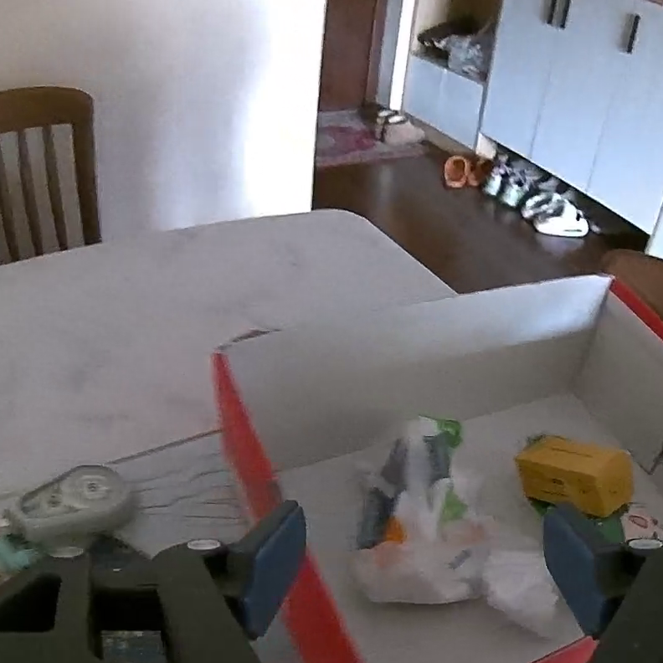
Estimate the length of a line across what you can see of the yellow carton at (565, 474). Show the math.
Physical span ≈ 7.4 cm
Endpoints: (515, 463), (634, 489)
Span in the image = sqrt((634 - 515)^2 + (489 - 463)^2) = 122 px
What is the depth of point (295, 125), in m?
1.202
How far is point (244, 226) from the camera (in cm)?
59.0
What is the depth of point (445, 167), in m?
2.486
